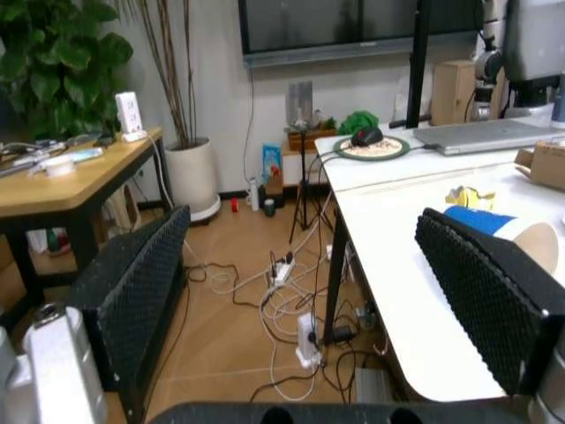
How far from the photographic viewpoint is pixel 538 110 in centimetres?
103.6

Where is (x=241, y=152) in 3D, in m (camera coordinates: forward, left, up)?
(2.646, 0.364, 0.412)

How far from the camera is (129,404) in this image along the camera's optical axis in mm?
1093

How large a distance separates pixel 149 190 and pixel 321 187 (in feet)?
5.351

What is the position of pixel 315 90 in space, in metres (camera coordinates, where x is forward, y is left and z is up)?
(2.517, -0.308, 0.801)

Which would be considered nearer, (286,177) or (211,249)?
(211,249)

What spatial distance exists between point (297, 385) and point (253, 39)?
1947 millimetres

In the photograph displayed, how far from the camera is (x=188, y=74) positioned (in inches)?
88.85

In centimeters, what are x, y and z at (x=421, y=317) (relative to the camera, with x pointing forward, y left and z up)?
(32.6, -16.2, -9.1)

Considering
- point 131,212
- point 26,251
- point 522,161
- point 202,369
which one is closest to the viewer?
point 522,161

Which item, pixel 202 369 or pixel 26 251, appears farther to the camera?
pixel 26 251

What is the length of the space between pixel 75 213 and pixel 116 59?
5.527 ft

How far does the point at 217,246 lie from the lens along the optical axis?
2.148 meters

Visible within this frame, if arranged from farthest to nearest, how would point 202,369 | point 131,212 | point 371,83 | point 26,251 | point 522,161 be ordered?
1. point 371,83
2. point 131,212
3. point 26,251
4. point 202,369
5. point 522,161

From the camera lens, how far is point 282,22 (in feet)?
7.404

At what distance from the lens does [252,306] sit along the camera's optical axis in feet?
5.296

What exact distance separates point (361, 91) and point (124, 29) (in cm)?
205.5

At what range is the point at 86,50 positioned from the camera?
1922 millimetres

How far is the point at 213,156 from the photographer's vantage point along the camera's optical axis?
2.409 metres

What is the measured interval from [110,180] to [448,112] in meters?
2.525

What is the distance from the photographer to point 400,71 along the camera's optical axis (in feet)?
8.185

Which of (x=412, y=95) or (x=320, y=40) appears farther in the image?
(x=320, y=40)

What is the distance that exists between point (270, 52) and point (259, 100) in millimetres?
331
